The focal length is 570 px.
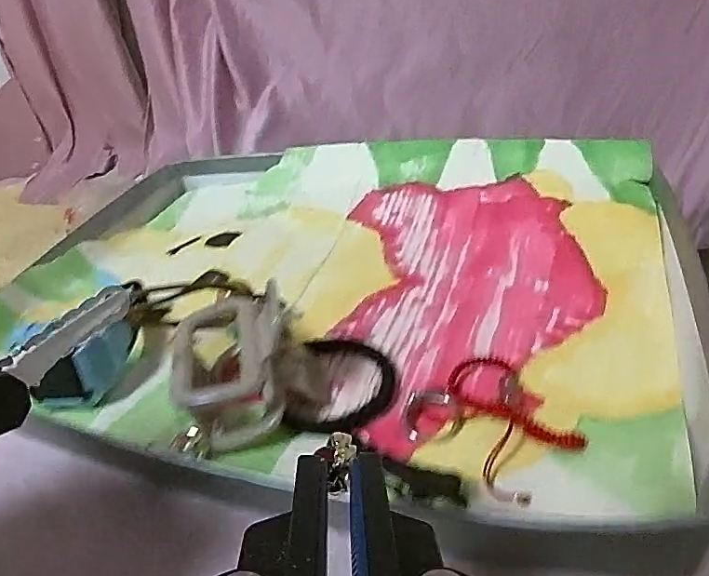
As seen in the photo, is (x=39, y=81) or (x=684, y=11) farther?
(x=39, y=81)

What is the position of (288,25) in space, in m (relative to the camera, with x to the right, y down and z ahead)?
(-0.107, -0.450, 0.904)

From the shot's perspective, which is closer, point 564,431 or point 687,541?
point 687,541

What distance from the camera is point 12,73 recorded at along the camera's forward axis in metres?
1.464

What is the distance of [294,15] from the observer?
0.898m

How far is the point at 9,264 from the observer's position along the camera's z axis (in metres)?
1.208

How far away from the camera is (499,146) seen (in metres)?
0.332

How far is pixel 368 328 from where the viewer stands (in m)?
0.259

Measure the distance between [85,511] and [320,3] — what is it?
901mm

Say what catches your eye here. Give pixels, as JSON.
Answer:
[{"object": "black hair tie", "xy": [352, 383]}]

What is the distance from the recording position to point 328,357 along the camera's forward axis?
0.800ft

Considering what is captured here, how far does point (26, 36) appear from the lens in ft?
4.517

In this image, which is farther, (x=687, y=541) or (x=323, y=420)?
(x=323, y=420)

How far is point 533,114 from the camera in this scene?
0.890 metres

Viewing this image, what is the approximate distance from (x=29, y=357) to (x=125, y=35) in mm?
1371

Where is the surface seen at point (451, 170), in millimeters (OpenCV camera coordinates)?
(59, -71, 339)

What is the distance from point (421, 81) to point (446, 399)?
31.59 inches

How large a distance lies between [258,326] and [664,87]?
0.853 meters
